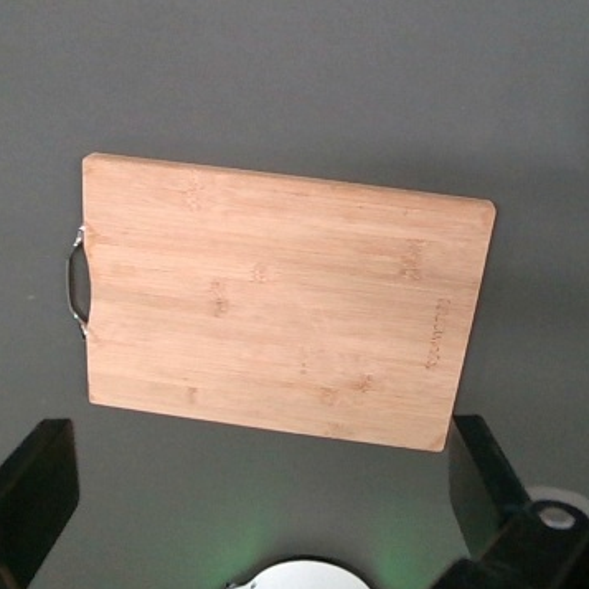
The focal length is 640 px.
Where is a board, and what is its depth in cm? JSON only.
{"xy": [282, 299], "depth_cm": 53.9}
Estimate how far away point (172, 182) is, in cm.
51.2
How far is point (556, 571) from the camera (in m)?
0.091
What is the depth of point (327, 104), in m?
0.493
